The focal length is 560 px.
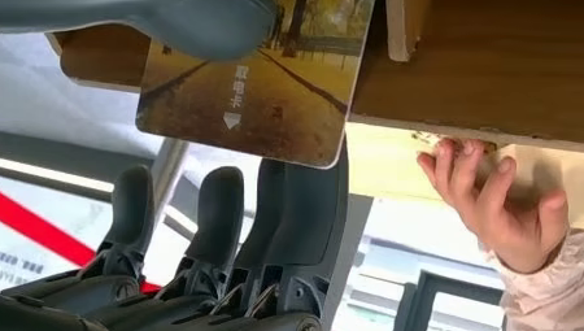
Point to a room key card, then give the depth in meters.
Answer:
(264,64), 0.133 meters

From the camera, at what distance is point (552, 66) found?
116 millimetres

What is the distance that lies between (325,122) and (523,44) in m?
0.044

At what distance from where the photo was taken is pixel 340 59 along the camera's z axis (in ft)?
0.419

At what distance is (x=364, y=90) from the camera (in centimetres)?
12.9

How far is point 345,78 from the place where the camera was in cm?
12.7

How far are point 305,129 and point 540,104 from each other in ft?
0.159

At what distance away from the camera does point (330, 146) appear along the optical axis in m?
0.127

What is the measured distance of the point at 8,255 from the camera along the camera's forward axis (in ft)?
10.734

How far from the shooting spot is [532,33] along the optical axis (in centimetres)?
12.1

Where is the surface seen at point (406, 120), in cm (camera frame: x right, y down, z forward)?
(2.4, -0.9, 12.2)

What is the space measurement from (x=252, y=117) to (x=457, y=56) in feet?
0.156

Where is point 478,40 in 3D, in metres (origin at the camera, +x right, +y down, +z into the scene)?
(0.040, -0.026, 0.124)

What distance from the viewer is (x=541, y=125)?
11.1 centimetres

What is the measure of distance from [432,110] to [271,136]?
0.037m
